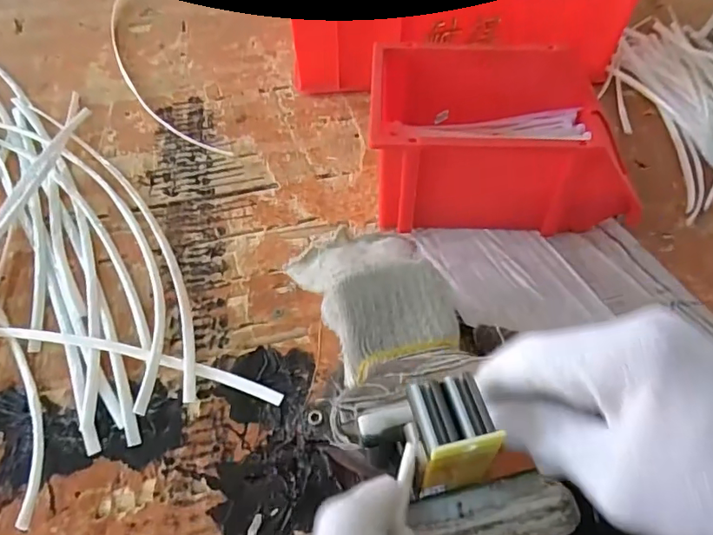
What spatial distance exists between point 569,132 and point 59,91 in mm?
625

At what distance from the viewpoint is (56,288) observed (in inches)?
18.67

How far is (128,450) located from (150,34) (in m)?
0.609

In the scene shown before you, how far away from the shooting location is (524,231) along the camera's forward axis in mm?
514

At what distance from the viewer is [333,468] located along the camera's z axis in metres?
0.387

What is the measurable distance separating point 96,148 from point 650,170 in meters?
0.623

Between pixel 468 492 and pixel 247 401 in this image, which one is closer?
pixel 468 492

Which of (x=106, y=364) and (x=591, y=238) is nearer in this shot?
(x=106, y=364)

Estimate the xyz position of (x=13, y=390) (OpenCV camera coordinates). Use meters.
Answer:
(-0.276, 0.099, 0.420)

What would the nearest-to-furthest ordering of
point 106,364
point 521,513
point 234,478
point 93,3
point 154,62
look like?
point 521,513, point 234,478, point 106,364, point 154,62, point 93,3

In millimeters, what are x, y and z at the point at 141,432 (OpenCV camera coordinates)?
(-165, 126, 401)

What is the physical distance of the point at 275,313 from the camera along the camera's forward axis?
464mm

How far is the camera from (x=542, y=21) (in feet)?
1.979

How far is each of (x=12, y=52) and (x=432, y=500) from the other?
804 millimetres

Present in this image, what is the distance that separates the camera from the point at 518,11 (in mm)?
599

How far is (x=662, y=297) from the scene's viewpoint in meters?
0.468

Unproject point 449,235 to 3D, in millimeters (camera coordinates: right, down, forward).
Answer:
(91, -31, 512)

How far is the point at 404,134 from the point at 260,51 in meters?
0.282

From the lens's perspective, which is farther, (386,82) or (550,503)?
(386,82)

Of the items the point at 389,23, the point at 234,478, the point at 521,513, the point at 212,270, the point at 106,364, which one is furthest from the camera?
the point at 389,23

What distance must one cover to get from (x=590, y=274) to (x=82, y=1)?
0.834m

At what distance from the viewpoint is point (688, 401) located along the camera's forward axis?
0.623ft

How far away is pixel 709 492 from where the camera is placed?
18.5cm
